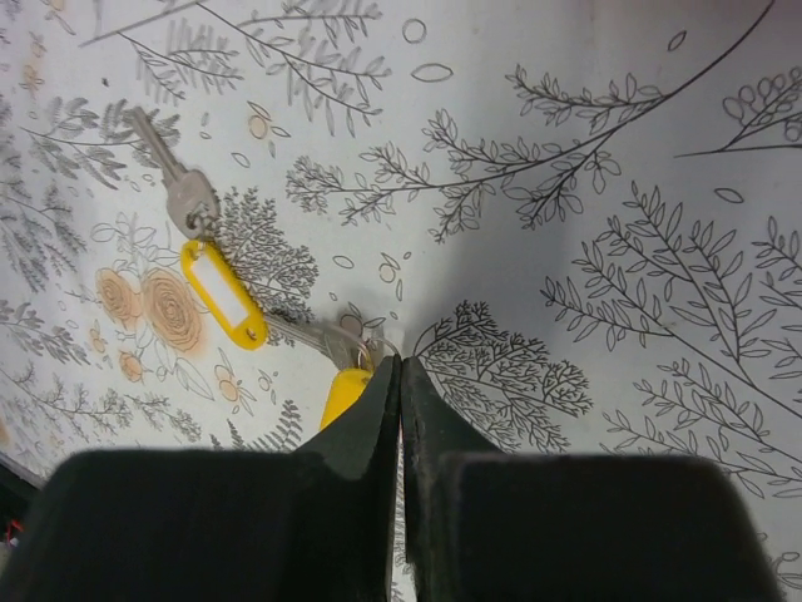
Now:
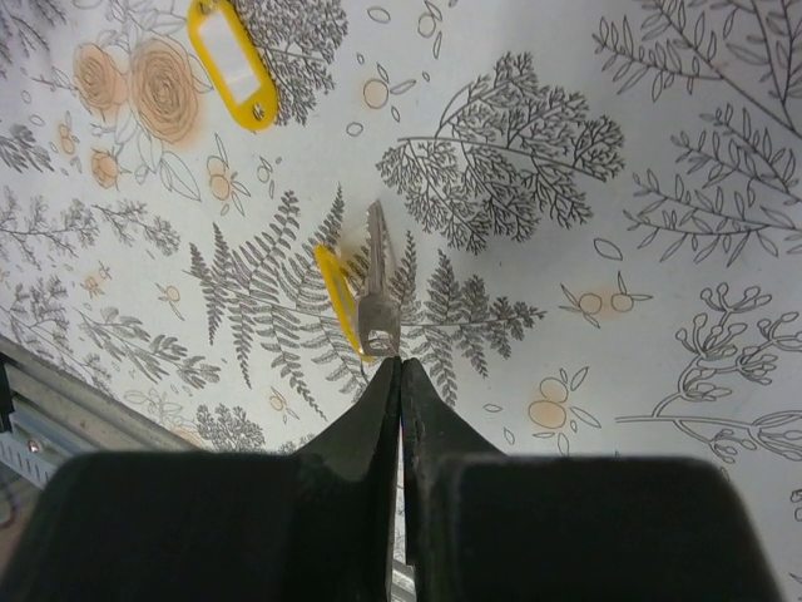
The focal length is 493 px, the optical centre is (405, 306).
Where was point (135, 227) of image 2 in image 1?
[162, 416]
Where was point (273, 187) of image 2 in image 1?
[275, 395]
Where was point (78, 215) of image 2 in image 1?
[114, 401]
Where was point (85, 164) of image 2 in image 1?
[115, 362]
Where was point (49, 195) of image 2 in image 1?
[88, 383]
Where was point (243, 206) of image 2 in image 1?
[251, 408]
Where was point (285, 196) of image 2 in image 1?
[285, 403]
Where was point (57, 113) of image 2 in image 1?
[87, 320]
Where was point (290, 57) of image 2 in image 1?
[272, 290]
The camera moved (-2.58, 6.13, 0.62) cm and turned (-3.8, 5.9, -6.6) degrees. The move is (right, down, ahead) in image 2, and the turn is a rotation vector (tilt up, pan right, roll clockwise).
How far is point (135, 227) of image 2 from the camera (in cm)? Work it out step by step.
Match in image 1: (162, 416)
Lens distortion: small
Without the rotation = (162, 416) rotated by (3.8, -5.9, 6.6) degrees = (89, 355)
Shift in y = 355 - 227 = 128 px
Pixels from centre = 355 - 306 = 49 px
Depth = (focal length × move down - pixels from centre × move ahead) / shift = (493 × 6.13 - 49 × 0.62) / 128 = (3022.09 - 30.38) / 128 = 2991.71 / 128 = 23.4 cm
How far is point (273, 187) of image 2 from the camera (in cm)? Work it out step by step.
Match in image 1: (275, 395)
Lens distortion: small
Without the rotation = (275, 395) rotated by (3.8, -5.9, 6.6) degrees = (213, 345)
Shift in y = 345 - 187 = 158 px
Pixels from centre = 345 - 306 = 39 px
Depth = (focal length × move down - pixels from centre × move ahead) / shift = (493 × 6.13 - 39 × 0.62) / 158 = (3022.09 - 24.18) / 158 = 2997.91 / 158 = 19.0 cm
